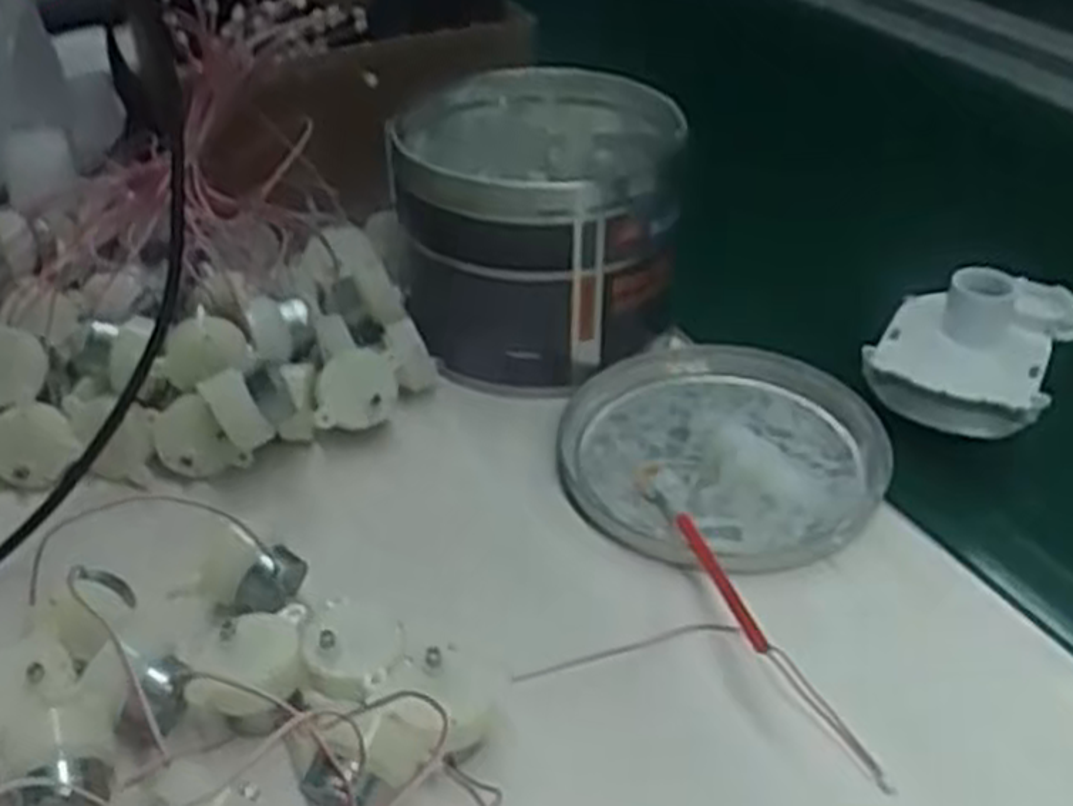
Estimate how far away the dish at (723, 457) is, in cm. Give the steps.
Endpoints: (555, 455), (894, 455)
True span ≈ 13.9 cm
Span in the image = 894 - 555 = 339 px
Focal length ≈ 1140 px
Depth = focal length * true span / span in the image = 1140 * 13.9 / 339 = 46.7 cm
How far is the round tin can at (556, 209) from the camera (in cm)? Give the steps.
Endpoints: (537, 65), (537, 391)
True span ≈ 15.2 cm
Span in the image = 391 - 65 = 326 px
Depth = focal length * true span / span in the image = 1140 * 15.2 / 326 = 53.2 cm
